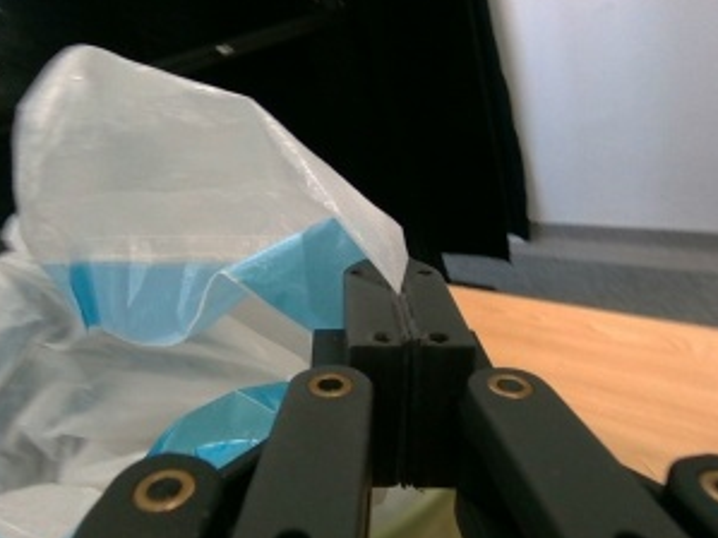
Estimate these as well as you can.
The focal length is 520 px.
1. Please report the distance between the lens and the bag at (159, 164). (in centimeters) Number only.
16.3
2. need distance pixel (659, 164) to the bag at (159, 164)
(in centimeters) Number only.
190.8
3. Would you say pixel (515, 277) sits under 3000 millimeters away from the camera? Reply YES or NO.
YES
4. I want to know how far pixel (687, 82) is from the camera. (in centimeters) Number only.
157.0
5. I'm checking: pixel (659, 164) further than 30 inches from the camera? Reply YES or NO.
YES
